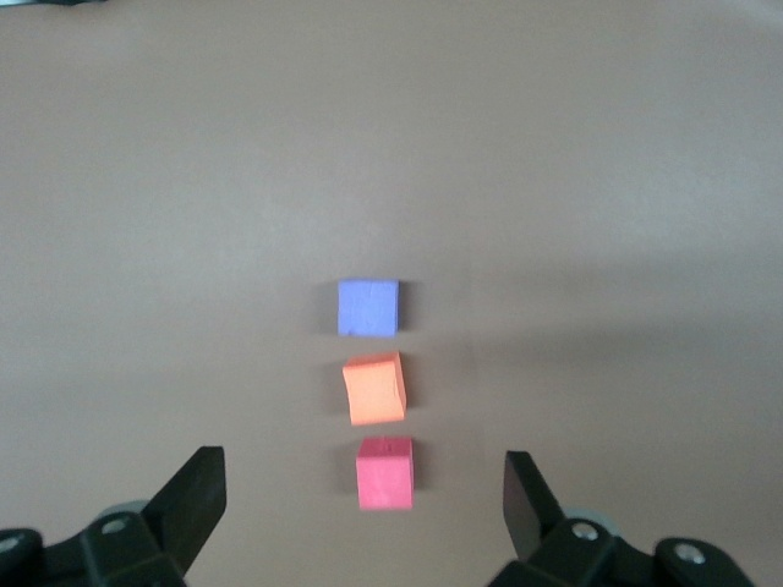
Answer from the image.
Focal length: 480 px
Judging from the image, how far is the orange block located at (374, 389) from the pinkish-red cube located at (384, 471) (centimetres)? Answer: Looks like 9.4 cm.
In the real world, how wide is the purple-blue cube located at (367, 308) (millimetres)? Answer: About 64 mm across.
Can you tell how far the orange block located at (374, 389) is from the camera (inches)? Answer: It's 20.4 in away.
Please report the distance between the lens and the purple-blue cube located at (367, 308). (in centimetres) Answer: That's 51.0 cm.
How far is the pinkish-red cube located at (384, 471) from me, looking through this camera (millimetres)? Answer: Depth: 525 mm.
